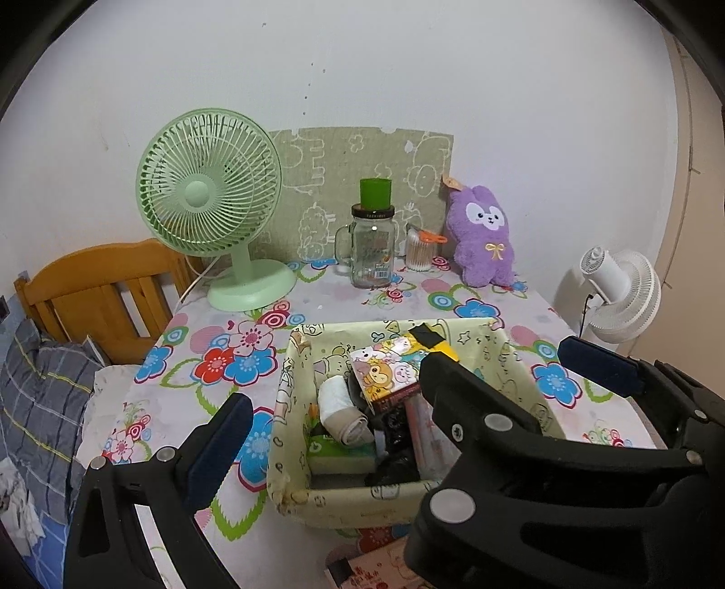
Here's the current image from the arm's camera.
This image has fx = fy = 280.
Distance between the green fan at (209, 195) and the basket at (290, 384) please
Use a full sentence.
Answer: A string stretched from the green fan at (209, 195) to the basket at (290, 384) would measure 10.2 inches.
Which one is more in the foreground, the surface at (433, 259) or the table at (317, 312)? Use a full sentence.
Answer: Between the surface at (433, 259) and the table at (317, 312), the one more in the foreground is the table at (317, 312).
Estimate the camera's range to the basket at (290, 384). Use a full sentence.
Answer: The range from the camera to the basket at (290, 384) is 7.6 inches.
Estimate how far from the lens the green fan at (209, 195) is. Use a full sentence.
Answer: From the lens, the green fan at (209, 195) is about 11.1 inches away.
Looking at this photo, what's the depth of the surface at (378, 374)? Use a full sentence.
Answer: From where the picture was taken, the surface at (378, 374) is about 7.8 inches away.
